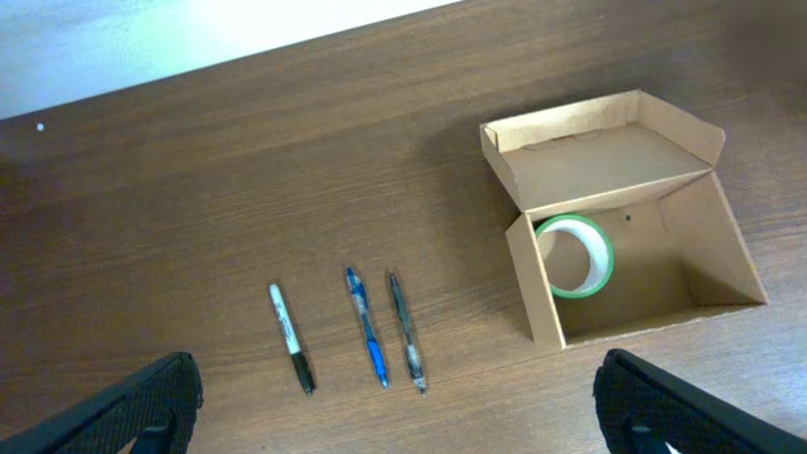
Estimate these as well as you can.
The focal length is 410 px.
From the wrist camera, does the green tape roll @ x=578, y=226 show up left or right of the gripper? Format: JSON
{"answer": "right"}
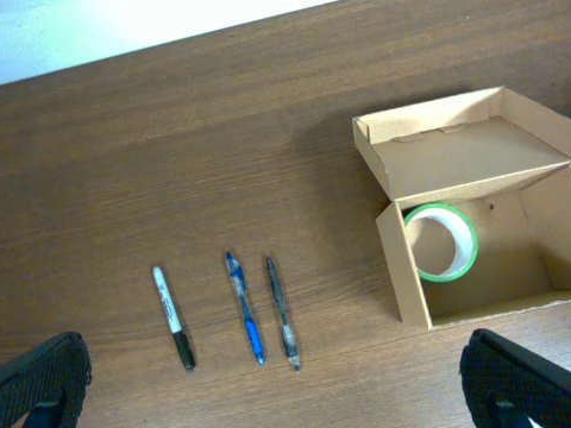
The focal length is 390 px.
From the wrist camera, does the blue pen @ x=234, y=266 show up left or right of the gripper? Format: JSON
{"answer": "left"}
